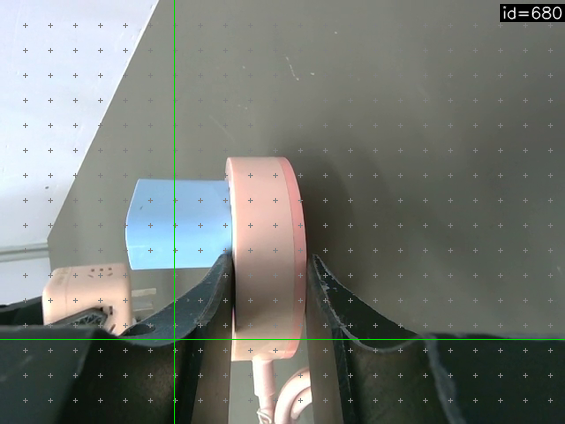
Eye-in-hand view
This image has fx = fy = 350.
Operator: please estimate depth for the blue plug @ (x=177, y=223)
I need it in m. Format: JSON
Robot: {"estimate_m": 0.146}
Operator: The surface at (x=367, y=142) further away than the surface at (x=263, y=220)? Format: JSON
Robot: {"estimate": true}
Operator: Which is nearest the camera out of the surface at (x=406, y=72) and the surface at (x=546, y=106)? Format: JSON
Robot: {"estimate": "surface at (x=546, y=106)"}
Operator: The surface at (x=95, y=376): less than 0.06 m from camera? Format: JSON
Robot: {"estimate": true}
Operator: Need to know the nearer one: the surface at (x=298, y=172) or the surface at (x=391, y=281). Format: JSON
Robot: {"estimate": "surface at (x=391, y=281)"}
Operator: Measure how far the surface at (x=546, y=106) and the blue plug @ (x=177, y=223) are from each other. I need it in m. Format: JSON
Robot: {"estimate_m": 0.147}
